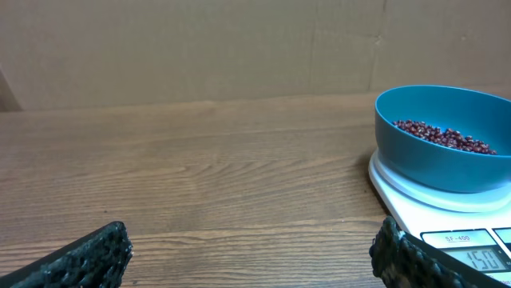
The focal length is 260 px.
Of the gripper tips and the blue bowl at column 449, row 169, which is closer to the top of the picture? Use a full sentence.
The blue bowl at column 449, row 169 is closer to the top edge than the gripper tips.
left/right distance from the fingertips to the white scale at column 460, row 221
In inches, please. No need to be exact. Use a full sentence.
With respect to the gripper tips, the lateral displacement of the white scale at column 460, row 221 is 8 inches to the right.
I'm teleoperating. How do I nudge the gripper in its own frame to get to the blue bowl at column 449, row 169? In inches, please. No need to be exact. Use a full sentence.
The hand-frame displacement from the fingertips to the blue bowl at column 449, row 169 is 7 inches to the right, 2 inches down and 5 inches forward.
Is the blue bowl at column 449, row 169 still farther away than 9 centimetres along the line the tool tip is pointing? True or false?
True
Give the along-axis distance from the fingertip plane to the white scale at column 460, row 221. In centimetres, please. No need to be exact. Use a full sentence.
Looking down the gripper's axis, the fingertips are behind the white scale at column 460, row 221 by 13 centimetres.
